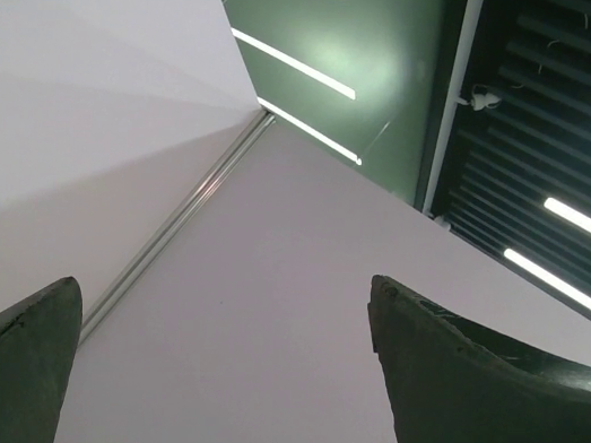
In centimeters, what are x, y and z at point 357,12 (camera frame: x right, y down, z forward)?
(28.3, -98.6, 236.5)

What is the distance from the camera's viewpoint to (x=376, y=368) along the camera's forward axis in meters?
0.87

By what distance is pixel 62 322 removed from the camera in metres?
0.12

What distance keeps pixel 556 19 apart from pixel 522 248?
1820mm

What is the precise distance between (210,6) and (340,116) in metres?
2.34

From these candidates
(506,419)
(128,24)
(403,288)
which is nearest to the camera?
(506,419)

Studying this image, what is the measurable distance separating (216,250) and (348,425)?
415 mm

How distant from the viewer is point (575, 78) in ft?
8.00

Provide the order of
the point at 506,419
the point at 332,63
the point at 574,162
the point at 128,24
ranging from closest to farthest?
the point at 506,419, the point at 128,24, the point at 332,63, the point at 574,162

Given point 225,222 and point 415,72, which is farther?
point 415,72

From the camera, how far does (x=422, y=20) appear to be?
240.8 centimetres

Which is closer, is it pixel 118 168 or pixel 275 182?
pixel 118 168

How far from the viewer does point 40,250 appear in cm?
75.1

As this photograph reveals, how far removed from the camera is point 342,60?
2650 mm

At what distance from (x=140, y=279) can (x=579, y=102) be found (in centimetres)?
235.3

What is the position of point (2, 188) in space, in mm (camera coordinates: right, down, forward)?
(-410, -47, 631)

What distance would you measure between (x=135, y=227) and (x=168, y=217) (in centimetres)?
9.1

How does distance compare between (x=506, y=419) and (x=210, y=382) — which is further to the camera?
(x=210, y=382)

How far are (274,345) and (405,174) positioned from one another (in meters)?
2.92

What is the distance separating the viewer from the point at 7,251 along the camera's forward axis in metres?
0.69

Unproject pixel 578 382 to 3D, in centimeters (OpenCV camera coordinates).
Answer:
(4.0, 2.3, 7.5)

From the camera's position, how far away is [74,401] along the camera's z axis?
3.016 feet

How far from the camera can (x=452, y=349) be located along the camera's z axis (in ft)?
0.32
